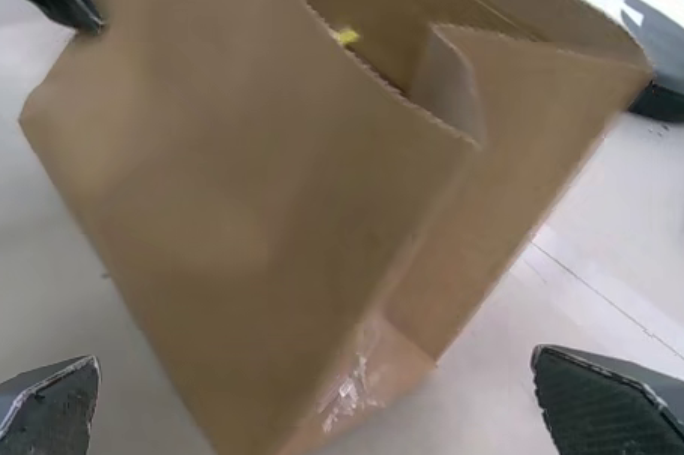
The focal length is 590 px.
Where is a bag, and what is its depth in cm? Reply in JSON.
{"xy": [283, 232], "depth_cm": 15.9}
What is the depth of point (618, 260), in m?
0.334
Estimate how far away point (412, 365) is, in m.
0.236
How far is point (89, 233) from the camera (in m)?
0.254
